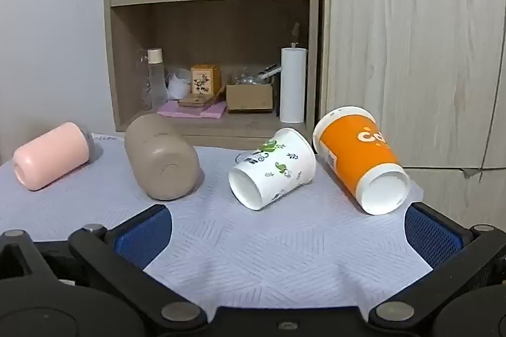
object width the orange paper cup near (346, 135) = 67 millimetres
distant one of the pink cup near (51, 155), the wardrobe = The wardrobe
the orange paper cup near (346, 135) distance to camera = 425 millimetres
